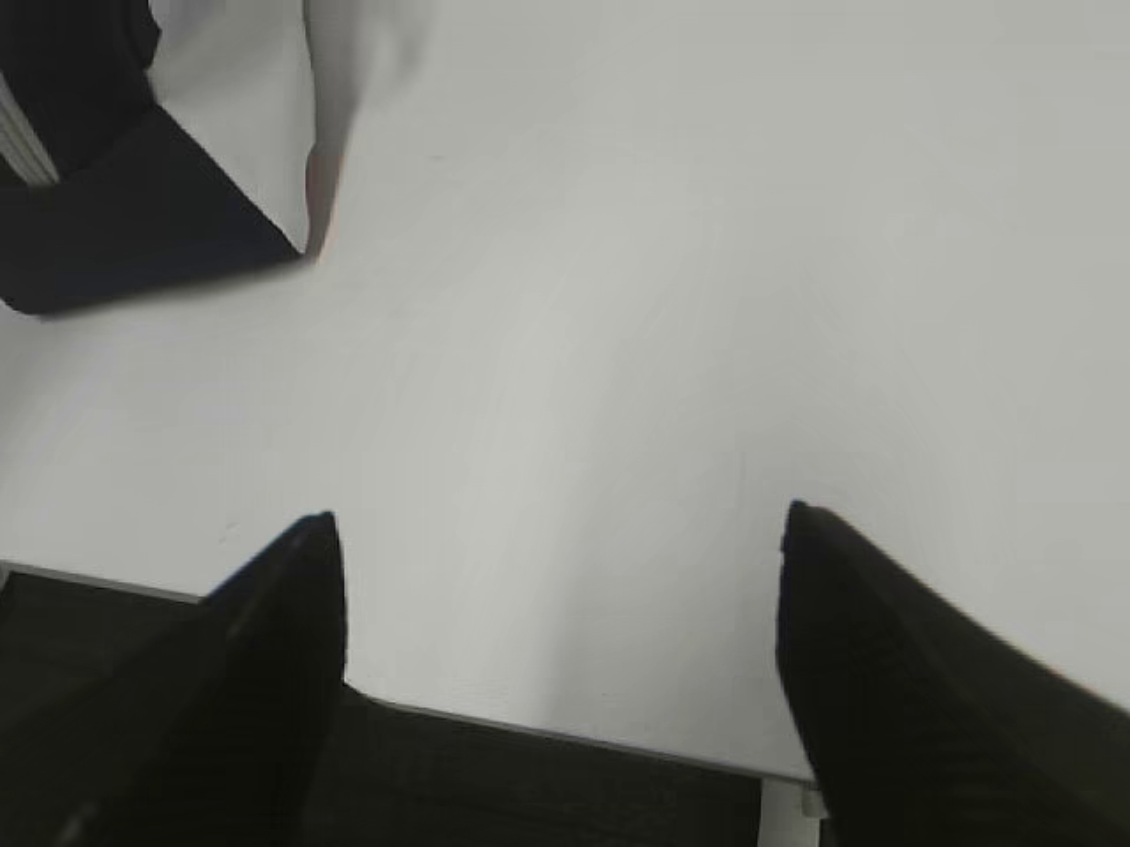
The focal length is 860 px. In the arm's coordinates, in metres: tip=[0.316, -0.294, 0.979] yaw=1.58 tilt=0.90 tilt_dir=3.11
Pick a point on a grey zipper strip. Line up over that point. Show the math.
Grey zipper strip: pixel (25, 154)
Spot straight below the gripper: (519, 737)
Error right in the image ≈ -0.180 m
Error up in the image ≈ 0.188 m
Image right, in the arm's axes = (cos(yaw), sin(yaw)) = (cos(1.58), sin(1.58)) = (-0.009, 1.000)
Image up, in the arm's axes = (-sin(yaw), cos(yaw)) = (-1.000, -0.009)
Move = error right × image right + error up × image up = -0.180 × (-0.009, 1.000) + 0.188 × (-1.000, -0.009) = (-0.186, -0.182) m
Target = tip + move = (0.316, -0.294) + (-0.186, -0.182) = (0.130, -0.476) m
Distance to move = √((-0.186)² + (-0.182)²) = 0.260 m
Lined up before moving (within 0.02 m)? 0.260 ≥ 0.02, so no
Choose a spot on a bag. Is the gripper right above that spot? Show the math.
Bag: pixel (159, 119)
Spot straight below the gripper: (519, 737)
Error right in the image ≈ -0.145 m
Error up in the image ≈ 0.219 m
Image right, in the arm's axes = (cos(yaw), sin(yaw)) = (cos(1.58), sin(1.58)) = (-0.009, 1.000)
Image up, in the arm's axes = (-sin(yaw), cos(yaw)) = (-1.000, -0.009)
Move = error right × image right + error up × image up = -0.145 × (-0.009, 1.000) + 0.219 × (-1.000, -0.009) = (-0.218, -0.147) m
Target = tip + move = (0.316, -0.294) + (-0.218, -0.147) = (0.098, -0.441) m
Distance to move = √((-0.218)² + (-0.147)²) = 0.263 m
Lined up (within 0.02 m)? 0.263 ≥ 0.02, so no
